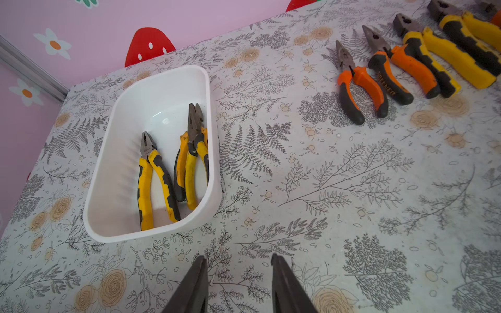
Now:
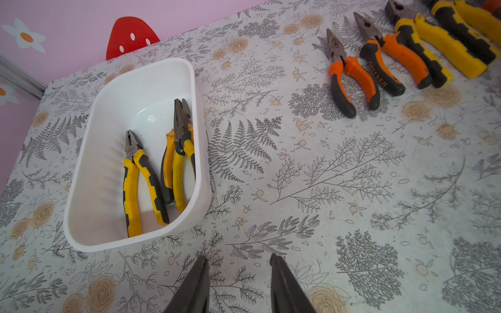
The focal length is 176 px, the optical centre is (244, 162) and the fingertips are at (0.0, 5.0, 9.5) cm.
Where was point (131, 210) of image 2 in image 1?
[145, 207]
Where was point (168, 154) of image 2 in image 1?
[181, 155]
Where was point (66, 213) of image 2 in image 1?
[86, 206]
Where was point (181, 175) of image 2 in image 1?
[193, 175]
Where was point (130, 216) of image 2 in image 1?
[143, 213]
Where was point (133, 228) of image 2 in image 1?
[146, 223]
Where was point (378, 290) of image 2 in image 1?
[386, 294]
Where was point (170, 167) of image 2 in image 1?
[182, 167]
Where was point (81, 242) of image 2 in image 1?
[98, 232]
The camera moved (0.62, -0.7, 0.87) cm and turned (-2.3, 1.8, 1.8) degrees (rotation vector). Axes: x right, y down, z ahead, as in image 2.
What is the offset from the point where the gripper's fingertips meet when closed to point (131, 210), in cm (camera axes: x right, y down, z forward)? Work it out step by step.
Match in image 1: (145, 207)
Lens distortion: small
With the camera's turn undone = (145, 207) rotated by (2.3, -1.8, -1.8) degrees = (140, 203)
Disparity in x = 140 - 131 = 9 px, too small to triangulate
Estimated depth: about 23.2 cm
Right of the camera: about -14.9 cm
Down from the camera: about 6.0 cm
Offset = (right, down, depth) - fingertips = (-14.9, 6.0, 23.2) - (0.0, 5.0, 9.5) = (-14.9, 1.0, 13.7) cm
Between the fingers? no
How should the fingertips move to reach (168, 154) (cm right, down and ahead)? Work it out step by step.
Match in image 1: (181, 155)
Lens distortion: small
With the camera's turn undone = (181, 155) rotated by (2.3, -1.8, -1.8) degrees = (174, 150)
Disparity in x = 174 - 168 = 6 px, too small to triangulate
Estimated depth: about 25.1 cm
Right of the camera: about -10.9 cm
Down from the camera: about -1.0 cm
Offset = (right, down, depth) - fingertips = (-10.9, -1.0, 25.1) - (0.0, 5.0, 9.5) = (-10.9, -6.0, 15.6) cm
Between the fingers? no
